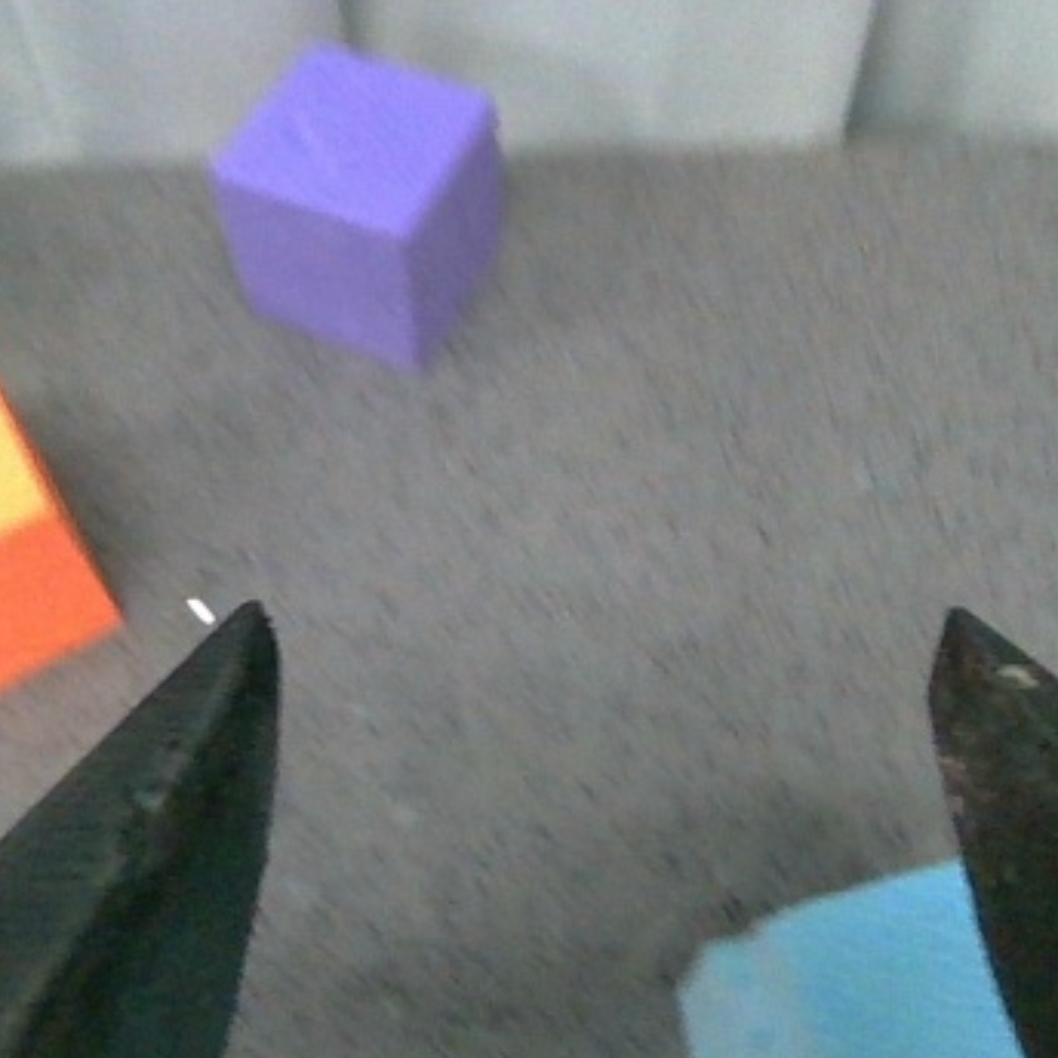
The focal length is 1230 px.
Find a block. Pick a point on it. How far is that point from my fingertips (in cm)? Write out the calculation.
Where the fingertips would meet: at (596, 652), depth ≈ 10.2 cm
Block: at (361, 173), depth ≈ 34.6 cm
Forward = object depth - fingertip depth = 34.6 - 10.2 = 24.4 cm
Right of the fingertips ≈ -4.1 cm
Down from the fingertips ≈ -9.0 cm
Straight-line distance = sqrt(forward^2 + right^2 + down^2) = sqrt(24.4^2 + (-4.1)^2 + (-9.0)^2) = 26.3 cm
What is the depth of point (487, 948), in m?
0.281
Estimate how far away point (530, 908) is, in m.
0.286
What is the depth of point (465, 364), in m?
0.386
